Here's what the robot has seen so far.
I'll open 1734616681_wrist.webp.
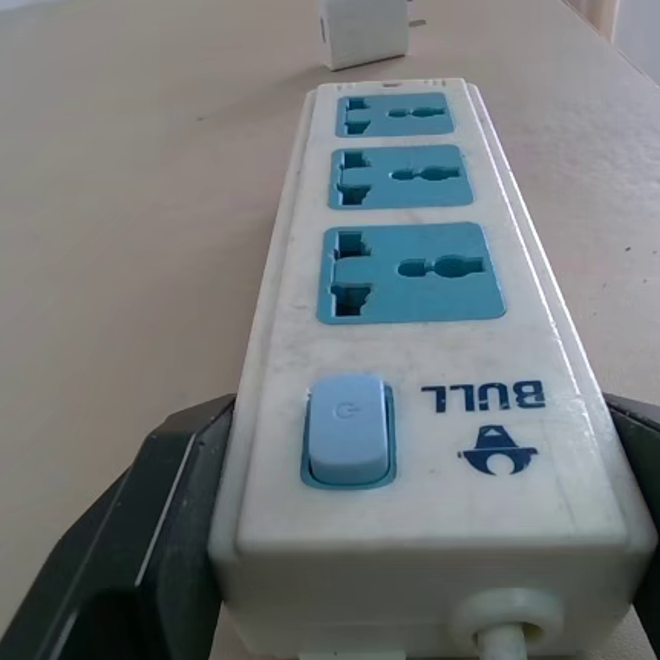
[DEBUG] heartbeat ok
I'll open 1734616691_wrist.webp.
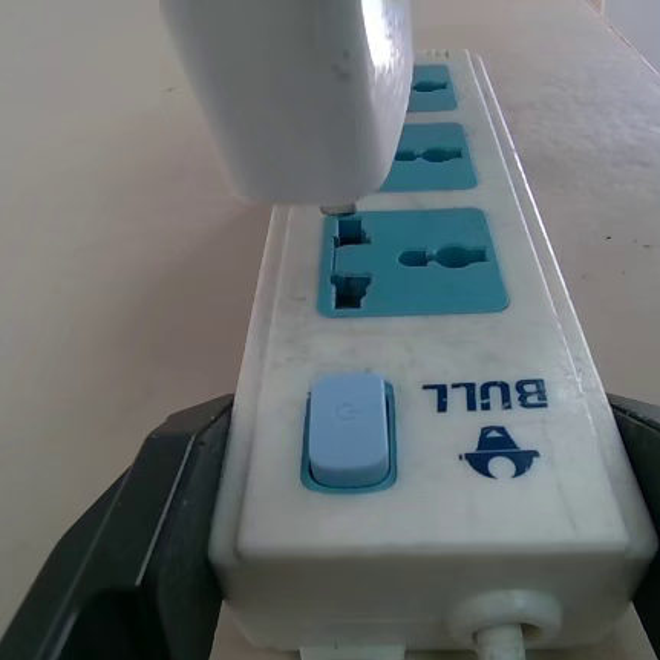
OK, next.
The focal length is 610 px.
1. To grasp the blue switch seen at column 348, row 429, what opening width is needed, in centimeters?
1.1
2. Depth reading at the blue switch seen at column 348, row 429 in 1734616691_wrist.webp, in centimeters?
8.4
